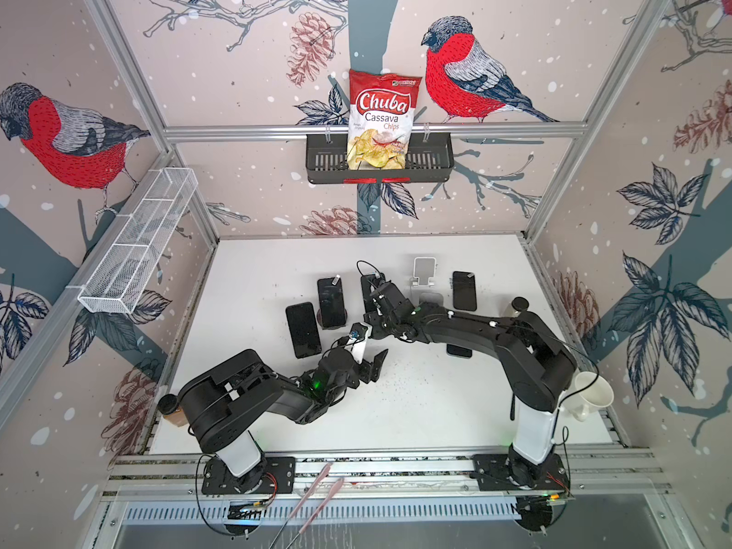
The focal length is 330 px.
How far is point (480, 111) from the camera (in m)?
0.935
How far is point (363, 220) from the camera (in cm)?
123.4
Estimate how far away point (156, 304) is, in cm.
94.3
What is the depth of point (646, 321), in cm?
77.2
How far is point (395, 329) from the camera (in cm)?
71.8
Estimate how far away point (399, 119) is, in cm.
86.2
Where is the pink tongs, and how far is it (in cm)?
(314, 517), 68.2 cm
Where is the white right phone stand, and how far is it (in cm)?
(423, 271), 102.1 cm
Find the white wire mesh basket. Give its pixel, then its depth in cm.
(120, 277), 71.9 cm
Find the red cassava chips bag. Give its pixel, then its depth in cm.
(382, 107), 84.5 cm
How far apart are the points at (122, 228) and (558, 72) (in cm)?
112.8
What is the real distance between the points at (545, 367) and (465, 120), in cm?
73.0
